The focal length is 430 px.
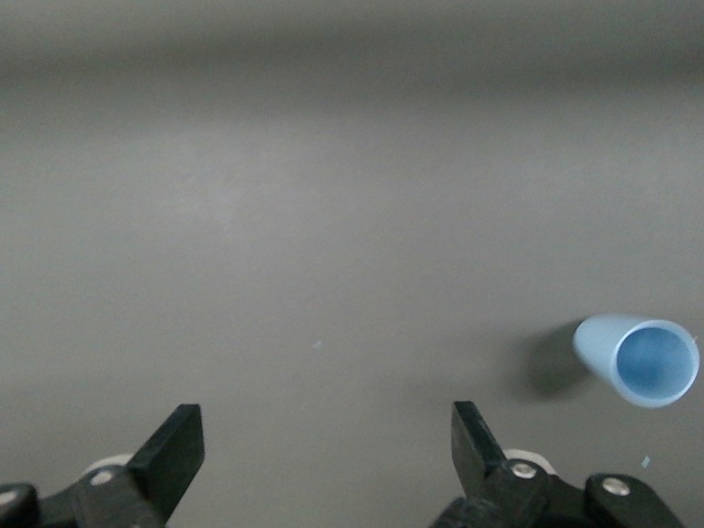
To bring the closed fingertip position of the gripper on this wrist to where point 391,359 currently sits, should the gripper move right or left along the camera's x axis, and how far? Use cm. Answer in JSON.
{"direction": "right", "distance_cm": 5.3}

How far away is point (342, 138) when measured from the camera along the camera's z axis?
1.619 feet

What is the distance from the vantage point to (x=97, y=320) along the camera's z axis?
0.518 meters

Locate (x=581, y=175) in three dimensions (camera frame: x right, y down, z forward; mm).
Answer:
(259, -107, 485)

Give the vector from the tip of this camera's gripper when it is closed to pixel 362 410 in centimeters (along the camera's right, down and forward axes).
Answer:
(1.9, 10.8, 34.7)

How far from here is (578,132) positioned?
18.98 inches

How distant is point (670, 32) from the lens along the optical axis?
471 mm

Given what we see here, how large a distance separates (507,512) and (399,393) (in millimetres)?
434

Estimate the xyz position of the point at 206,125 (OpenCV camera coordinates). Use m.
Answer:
(-0.175, -0.168, 0.498)

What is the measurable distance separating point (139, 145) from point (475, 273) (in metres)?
0.425

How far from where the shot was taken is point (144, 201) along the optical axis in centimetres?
50.6

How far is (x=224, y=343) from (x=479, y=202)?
344 mm

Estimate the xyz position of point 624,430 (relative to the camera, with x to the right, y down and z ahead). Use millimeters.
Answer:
(318, 192, 500)

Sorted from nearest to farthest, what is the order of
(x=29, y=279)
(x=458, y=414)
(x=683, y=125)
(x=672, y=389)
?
1. (x=458, y=414)
2. (x=672, y=389)
3. (x=683, y=125)
4. (x=29, y=279)

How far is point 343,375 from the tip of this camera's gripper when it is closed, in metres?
0.352

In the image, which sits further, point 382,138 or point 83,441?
point 83,441

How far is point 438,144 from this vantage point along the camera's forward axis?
49.0cm

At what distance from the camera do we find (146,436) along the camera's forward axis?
52.4 centimetres

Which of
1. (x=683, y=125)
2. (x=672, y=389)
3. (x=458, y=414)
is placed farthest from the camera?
(x=683, y=125)

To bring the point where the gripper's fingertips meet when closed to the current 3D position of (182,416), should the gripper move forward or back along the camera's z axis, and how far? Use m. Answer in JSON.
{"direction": "back", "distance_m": 0.025}

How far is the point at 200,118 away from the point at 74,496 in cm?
47.4

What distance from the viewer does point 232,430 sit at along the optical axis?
519 mm

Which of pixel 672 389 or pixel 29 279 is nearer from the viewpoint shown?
pixel 672 389

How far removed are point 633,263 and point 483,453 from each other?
472mm

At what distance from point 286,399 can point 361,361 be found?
0.102 meters

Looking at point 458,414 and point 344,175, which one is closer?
point 458,414

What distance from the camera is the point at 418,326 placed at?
1.650 feet
